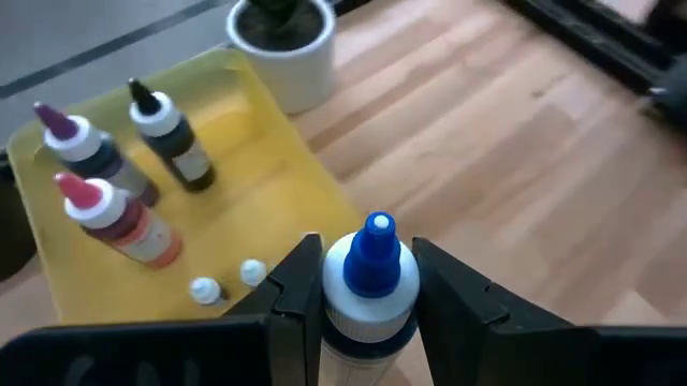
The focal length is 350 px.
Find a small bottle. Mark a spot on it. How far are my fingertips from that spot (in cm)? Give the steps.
Where the fingertips would meet: at (378, 256), depth ≈ 11.0 cm
Small bottle: at (161, 121), depth ≈ 23.3 cm
Ahead = object depth - fingertip depth = 23.3 - 11.0 = 12.3 cm
Right of the fingertips ≈ -13.5 cm
Down from the fingertips ≈ -6.9 cm
Straight-line distance = √(ahead² + right² + down²) = √(12.3² + (-13.5)² + (-6.9)²) = 19.5 cm
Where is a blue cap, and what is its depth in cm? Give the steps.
Location: (370, 263)
Edge pixels: (348, 254), (399, 254)
Apparent size = 399 - 348 = 51 px
Actual size ≈ 1.2 cm
Depth = focal length · actual size / apparent size = 350 · 1.2 / 51 = 8.2 cm
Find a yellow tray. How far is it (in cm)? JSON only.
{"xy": [275, 198], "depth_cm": 31.3}
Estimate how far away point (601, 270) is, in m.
0.300
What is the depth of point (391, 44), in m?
0.410
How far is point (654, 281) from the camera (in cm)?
29.8
